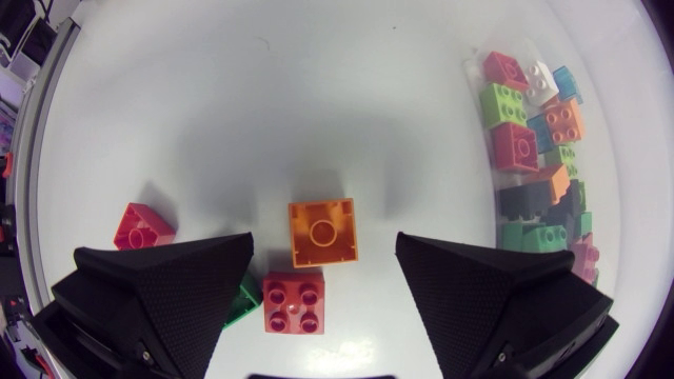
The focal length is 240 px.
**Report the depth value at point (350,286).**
5.1 inches.

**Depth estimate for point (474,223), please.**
5.6 inches.

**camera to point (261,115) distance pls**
5.6 inches.

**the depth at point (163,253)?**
2.2 inches.

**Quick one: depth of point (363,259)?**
5.3 inches.

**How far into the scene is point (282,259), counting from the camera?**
5.1 inches.

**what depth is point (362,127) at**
5.8 inches.

